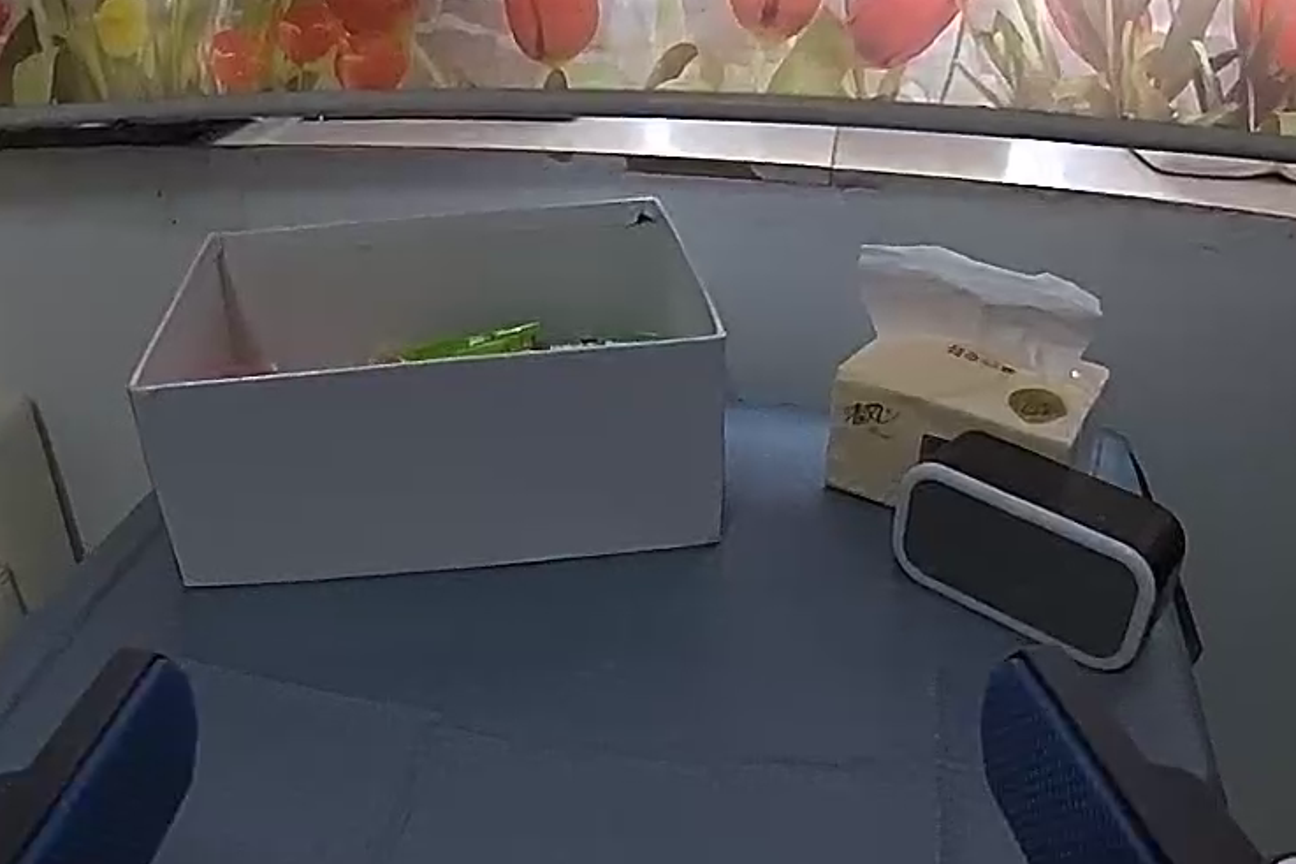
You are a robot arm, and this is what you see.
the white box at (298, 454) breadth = 282 mm.
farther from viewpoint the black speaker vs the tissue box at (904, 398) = The tissue box.
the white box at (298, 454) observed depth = 503 mm.
